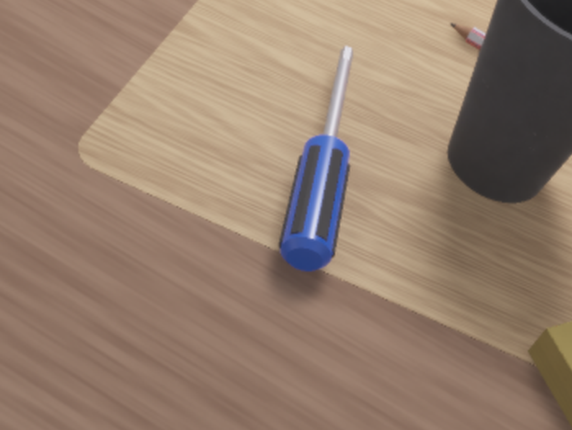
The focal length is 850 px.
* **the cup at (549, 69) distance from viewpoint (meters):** 0.325
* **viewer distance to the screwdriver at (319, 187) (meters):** 0.349
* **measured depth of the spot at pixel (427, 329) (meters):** 0.343
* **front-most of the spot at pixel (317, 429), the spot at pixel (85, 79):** spot at pixel (317, 429)
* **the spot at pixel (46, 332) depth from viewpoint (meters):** 0.310
